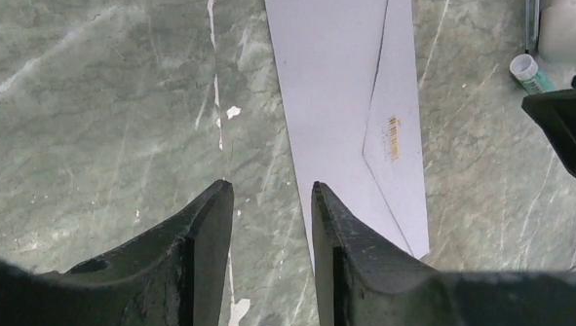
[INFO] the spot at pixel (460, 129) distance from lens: 0.35 m.
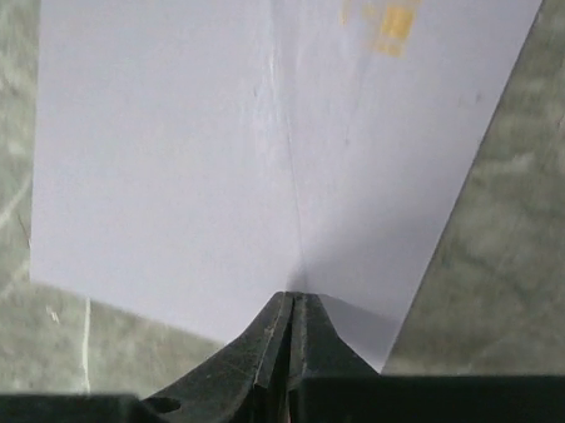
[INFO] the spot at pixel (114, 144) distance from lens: 0.15 m.
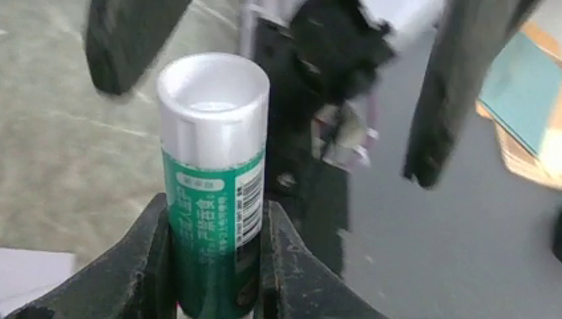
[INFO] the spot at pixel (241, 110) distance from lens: 0.09 m.
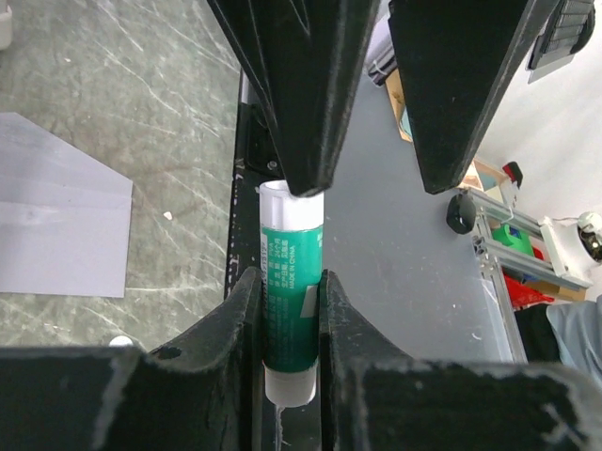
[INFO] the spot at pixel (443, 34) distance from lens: 0.13 m.
